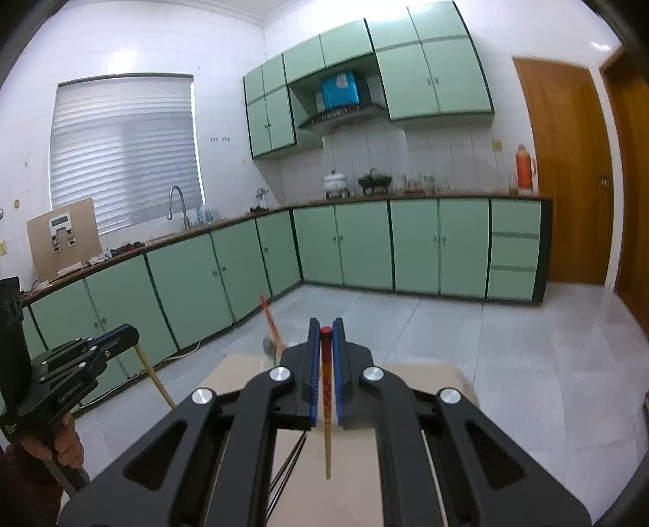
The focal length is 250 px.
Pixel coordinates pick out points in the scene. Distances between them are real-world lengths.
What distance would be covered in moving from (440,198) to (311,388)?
66.15 inches

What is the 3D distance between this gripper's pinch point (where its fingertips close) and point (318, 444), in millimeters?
335

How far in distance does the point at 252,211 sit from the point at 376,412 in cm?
213.8

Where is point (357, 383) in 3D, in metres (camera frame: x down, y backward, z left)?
(0.040, -0.078, -0.011)

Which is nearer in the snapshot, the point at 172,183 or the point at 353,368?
the point at 353,368

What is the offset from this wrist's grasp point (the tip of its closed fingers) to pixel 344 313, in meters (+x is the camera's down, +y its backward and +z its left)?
(0.316, -1.673, -0.139)

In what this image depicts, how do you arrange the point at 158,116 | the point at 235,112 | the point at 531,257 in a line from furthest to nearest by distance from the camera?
the point at 235,112, the point at 158,116, the point at 531,257

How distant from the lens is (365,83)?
1.862m

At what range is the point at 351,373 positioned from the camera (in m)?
0.083

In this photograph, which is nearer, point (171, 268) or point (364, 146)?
point (171, 268)

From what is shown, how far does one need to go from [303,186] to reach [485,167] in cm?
190.5

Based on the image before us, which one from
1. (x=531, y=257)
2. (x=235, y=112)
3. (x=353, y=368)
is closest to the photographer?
(x=353, y=368)

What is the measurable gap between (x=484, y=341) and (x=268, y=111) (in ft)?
8.660

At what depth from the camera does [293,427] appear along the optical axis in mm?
65

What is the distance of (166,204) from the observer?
1.730 m

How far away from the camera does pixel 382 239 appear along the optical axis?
1.843 metres

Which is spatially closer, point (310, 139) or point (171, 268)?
point (171, 268)

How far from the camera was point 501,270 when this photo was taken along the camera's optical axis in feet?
4.556

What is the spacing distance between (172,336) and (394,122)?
216.7 centimetres

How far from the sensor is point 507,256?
1.337 meters

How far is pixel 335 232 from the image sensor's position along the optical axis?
6.737ft

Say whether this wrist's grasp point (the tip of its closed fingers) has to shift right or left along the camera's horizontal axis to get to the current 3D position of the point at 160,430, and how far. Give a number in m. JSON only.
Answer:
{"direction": "left", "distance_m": 0.048}

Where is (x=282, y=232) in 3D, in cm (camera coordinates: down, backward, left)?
(-29.3, -218.0, 38.1)

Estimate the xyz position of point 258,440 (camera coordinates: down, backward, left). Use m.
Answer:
(0.043, -0.049, 0.017)

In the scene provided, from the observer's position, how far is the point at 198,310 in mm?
1509

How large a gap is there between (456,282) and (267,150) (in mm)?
2096

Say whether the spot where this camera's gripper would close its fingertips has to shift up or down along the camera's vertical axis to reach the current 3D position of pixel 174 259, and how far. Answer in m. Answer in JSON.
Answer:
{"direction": "up", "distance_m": 0.076}
